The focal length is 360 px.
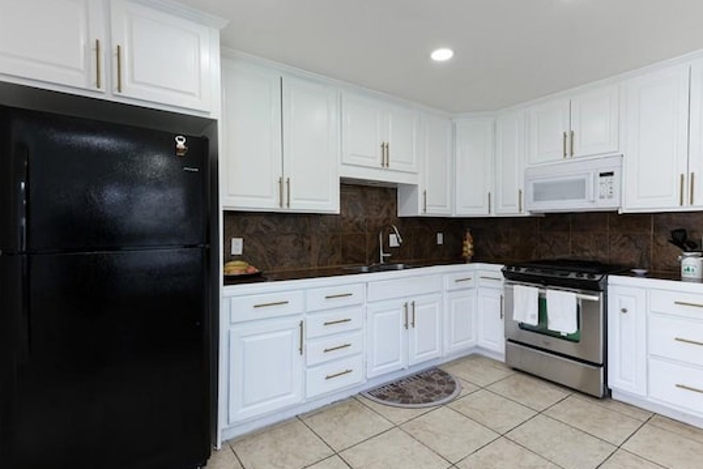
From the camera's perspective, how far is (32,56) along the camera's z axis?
5.19ft

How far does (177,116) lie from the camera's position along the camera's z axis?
2.03 metres

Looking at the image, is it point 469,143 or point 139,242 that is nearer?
point 139,242

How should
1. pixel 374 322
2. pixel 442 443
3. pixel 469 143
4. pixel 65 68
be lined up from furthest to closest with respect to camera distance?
pixel 469 143, pixel 374 322, pixel 442 443, pixel 65 68

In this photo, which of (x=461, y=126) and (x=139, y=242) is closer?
(x=139, y=242)

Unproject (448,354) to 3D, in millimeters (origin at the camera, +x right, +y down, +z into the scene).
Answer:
(881, 1079, 3241)

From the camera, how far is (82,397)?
1555 millimetres

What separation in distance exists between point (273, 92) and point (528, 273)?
7.91 feet

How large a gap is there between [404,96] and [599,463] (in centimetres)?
283

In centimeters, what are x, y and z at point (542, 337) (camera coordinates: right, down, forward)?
(154, 83, 286)

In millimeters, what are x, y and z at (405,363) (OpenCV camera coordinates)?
(442, 1038, 2916)

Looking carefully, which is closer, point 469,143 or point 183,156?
point 183,156

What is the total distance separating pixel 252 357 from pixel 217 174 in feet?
3.58

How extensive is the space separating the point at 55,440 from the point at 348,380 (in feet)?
5.26

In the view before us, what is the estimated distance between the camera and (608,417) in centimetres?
231

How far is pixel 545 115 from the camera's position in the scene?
10.2 feet

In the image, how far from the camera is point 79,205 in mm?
1526

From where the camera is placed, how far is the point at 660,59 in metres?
2.35

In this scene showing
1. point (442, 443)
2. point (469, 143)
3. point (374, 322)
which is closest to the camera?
point (442, 443)

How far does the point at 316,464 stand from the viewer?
1.93m

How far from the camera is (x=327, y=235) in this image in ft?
10.5

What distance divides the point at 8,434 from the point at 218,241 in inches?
43.1

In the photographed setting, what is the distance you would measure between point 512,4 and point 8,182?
2326mm
